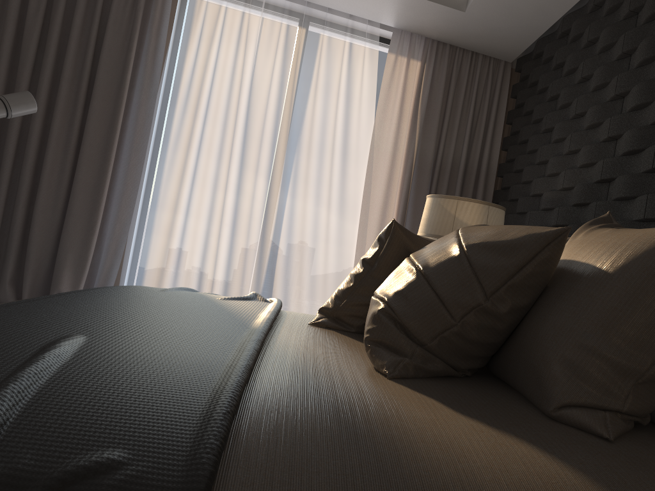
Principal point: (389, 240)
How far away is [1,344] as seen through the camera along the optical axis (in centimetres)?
93

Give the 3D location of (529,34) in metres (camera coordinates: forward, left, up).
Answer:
(3.76, -0.94, 1.37)

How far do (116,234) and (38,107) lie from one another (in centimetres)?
86

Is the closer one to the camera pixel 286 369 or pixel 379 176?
pixel 286 369

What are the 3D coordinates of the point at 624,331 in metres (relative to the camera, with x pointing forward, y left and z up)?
(1.10, -0.46, -0.18)

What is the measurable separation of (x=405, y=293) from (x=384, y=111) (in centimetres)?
290

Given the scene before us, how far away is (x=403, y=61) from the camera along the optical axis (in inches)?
161

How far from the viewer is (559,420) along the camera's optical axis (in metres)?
1.08

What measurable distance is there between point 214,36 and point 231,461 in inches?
141

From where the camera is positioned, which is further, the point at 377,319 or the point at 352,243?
the point at 352,243

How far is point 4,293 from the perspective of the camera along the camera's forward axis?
3.26 metres

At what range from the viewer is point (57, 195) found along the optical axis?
3377mm

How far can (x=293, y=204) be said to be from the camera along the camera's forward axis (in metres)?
3.90

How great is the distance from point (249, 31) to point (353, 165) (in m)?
1.14

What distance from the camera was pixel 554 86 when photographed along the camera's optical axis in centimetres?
337

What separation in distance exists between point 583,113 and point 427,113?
143cm

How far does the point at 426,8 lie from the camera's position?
3.65 m

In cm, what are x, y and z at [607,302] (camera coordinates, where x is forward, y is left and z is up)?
(114, -44, -13)

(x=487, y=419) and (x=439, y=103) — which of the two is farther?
(x=439, y=103)

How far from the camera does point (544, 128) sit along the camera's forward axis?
3.40m

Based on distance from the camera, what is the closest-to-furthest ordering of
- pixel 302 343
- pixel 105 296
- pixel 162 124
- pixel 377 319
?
1. pixel 377 319
2. pixel 302 343
3. pixel 105 296
4. pixel 162 124

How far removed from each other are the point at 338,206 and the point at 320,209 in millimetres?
149

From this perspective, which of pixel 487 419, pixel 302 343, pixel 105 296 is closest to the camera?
pixel 487 419
